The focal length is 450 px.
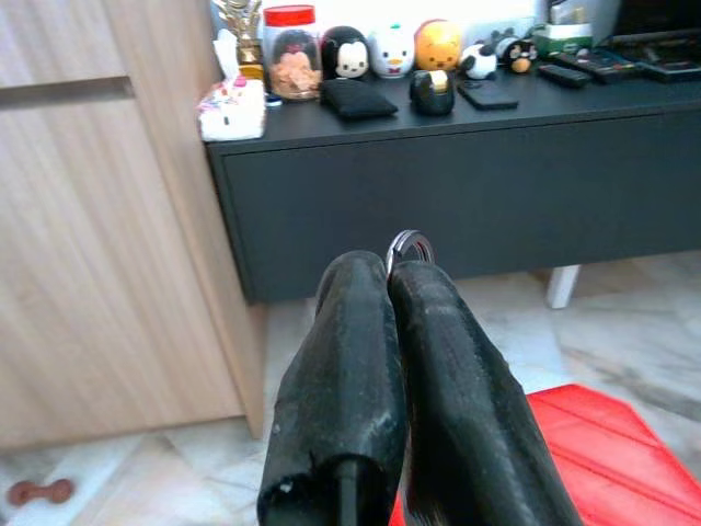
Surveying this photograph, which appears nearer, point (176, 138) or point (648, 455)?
point (648, 455)

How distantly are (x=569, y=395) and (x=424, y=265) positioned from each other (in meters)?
0.419

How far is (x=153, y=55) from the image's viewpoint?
520 millimetres

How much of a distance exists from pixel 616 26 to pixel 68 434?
1346mm

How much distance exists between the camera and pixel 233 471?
824mm

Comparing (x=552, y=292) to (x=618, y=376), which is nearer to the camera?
(x=618, y=376)

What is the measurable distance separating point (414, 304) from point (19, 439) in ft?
3.241

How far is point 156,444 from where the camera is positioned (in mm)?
874

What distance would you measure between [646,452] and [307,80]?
0.764 meters

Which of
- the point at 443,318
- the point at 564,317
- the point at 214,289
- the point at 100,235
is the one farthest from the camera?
the point at 564,317

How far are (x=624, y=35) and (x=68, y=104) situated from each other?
1.048m

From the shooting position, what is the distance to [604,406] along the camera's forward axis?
1.372ft

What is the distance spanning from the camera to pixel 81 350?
0.678 metres

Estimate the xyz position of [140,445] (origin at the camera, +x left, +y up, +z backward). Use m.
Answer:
(0.416, -0.381, -0.874)

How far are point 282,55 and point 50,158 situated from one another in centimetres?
47.5

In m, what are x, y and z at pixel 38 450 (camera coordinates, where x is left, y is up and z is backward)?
(0.617, -0.392, -0.875)

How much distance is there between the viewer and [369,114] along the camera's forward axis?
761mm

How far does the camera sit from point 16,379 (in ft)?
2.286

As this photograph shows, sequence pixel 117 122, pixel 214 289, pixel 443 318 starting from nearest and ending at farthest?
pixel 443 318 < pixel 117 122 < pixel 214 289

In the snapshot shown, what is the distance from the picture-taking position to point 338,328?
2.52 inches

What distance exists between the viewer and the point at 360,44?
3.001ft

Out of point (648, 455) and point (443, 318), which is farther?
point (648, 455)

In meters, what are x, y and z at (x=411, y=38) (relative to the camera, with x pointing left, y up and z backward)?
(-0.129, 0.453, -0.931)
